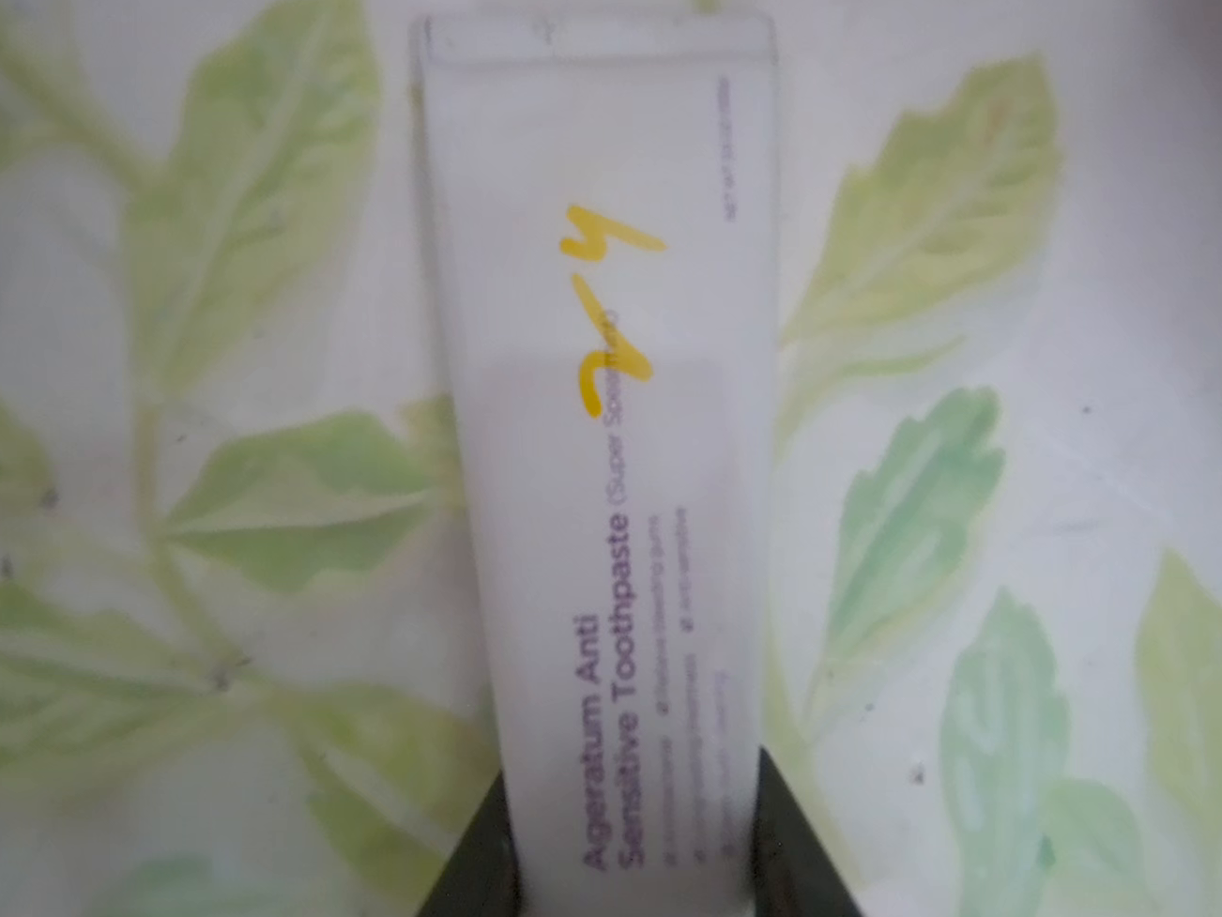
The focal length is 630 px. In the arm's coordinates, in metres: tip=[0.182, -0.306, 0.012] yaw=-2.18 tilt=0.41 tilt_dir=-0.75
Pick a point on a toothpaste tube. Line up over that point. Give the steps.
Toothpaste tube: pixel (601, 374)
Where the gripper would land: (651, 794)
Offset right in the picture ≈ -0.007 m
Offset up in the picture ≈ 0.059 m
Picture right, in the arm's axes = (cos(yaw), sin(yaw)) = (cos(-2.18), sin(-2.18)) = (-0.572, -0.820)
Picture up, in the arm's axes = (-sin(yaw), cos(yaw)) = (0.820, -0.572)
Move = offset right × picture right + offset up × picture up = -0.007 × (-0.572, -0.820) + 0.059 × (0.820, -0.572) = (0.052, -0.028) m
New position = tip + move = (0.182, -0.306) + (0.052, -0.028) = (0.234, -0.334) m
Distance to move = √(0.052² + (-0.028)²) = 0.059 m
Lined up already (within 0.02 m)? 0.059 ≥ 0.02, so no
